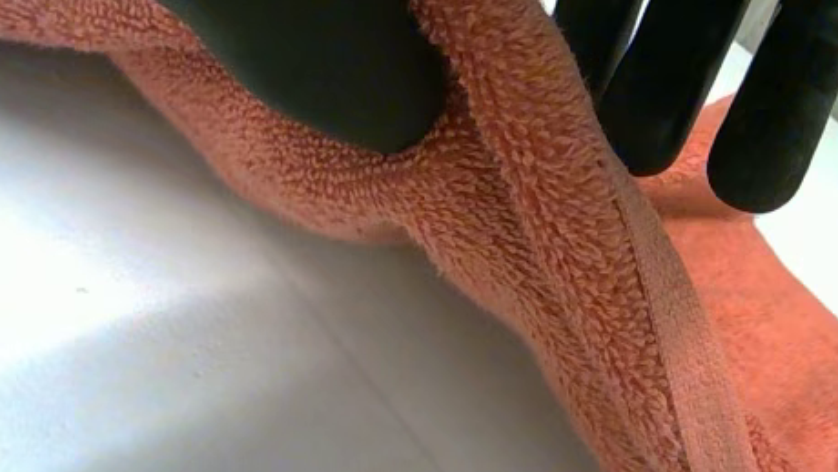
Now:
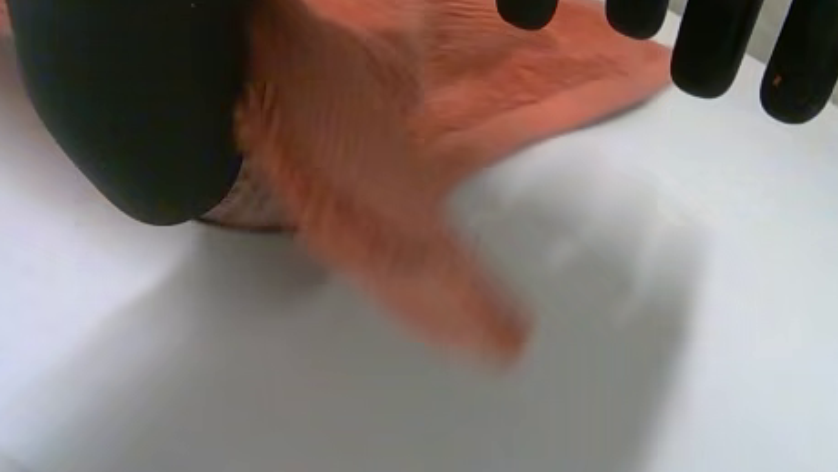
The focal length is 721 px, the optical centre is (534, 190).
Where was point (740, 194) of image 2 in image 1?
out of view
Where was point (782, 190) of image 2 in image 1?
out of view
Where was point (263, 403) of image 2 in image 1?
out of view
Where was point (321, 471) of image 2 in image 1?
out of view
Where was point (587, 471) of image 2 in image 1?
out of view
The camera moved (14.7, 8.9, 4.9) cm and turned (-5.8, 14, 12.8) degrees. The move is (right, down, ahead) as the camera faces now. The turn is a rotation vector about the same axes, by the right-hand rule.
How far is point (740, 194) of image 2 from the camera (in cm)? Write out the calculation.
Same point in image 1: out of view, so can't triangulate
Depth by eye ≈ 40.1 cm
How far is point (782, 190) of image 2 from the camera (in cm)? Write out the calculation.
Same point in image 1: out of view, so can't triangulate
Depth by eye ≈ 42.5 cm
